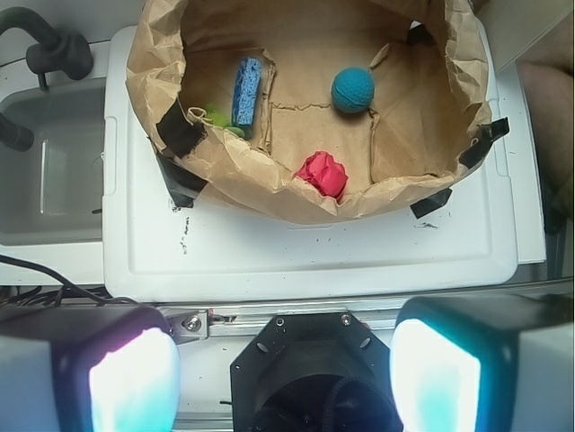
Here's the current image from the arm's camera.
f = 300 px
1. Give me the depth of the paper bag @ (270, 193). Not visible? Then just say "missing".
around 17.1 cm
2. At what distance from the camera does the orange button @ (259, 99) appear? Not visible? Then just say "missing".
missing
